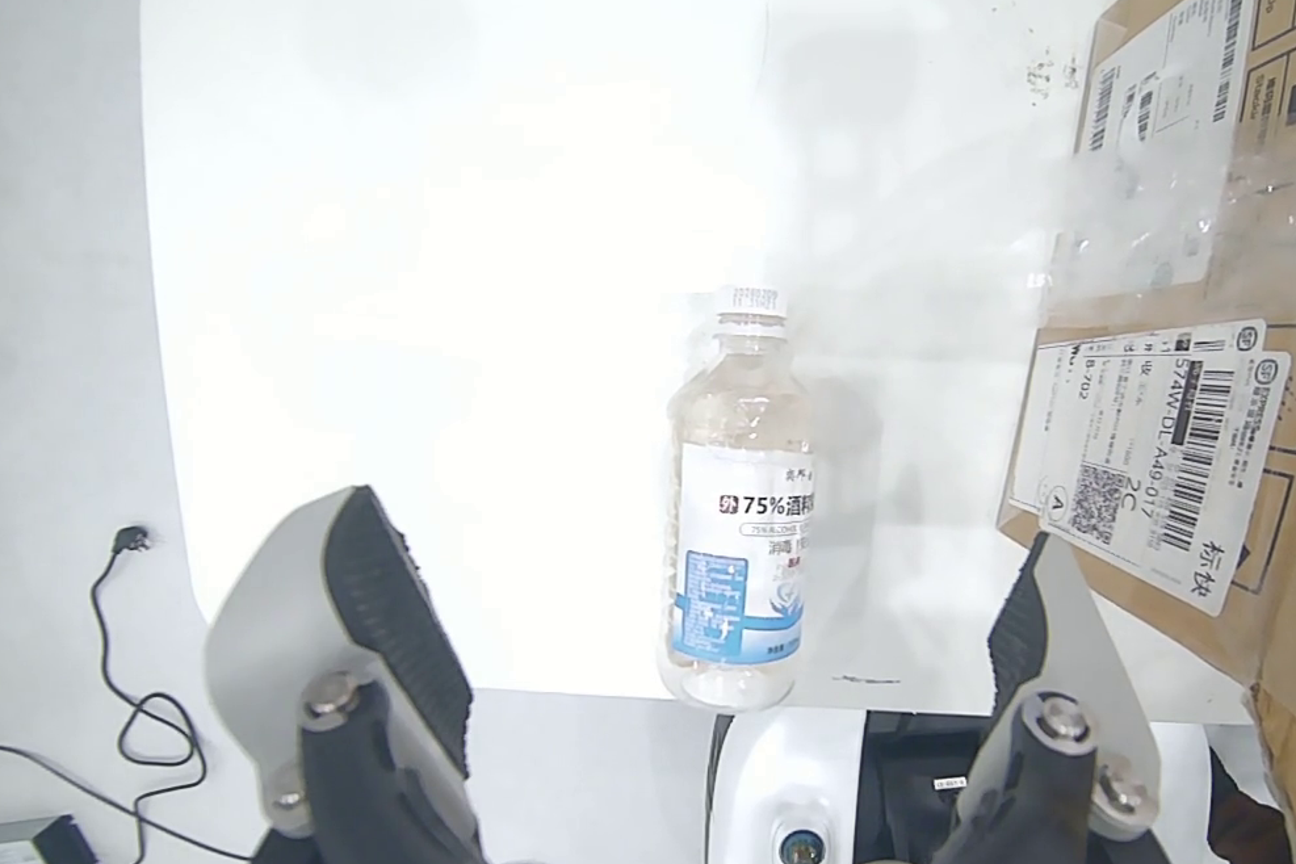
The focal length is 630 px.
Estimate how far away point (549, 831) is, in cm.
105.2
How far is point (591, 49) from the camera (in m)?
0.27
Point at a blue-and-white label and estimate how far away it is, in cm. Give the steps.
Pixel: (749, 504)
Endpoints: (734, 664), (750, 450)
Size in pixels = √((750 − 734)² + (664 − 450)²) = 215 px
Actual size ≈ 8.8 cm
Distance from the camera = focal length × actual size ÷ size in pixels = 630 × 8.8 ÷ 215 = 25.8 cm
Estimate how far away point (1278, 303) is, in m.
0.15
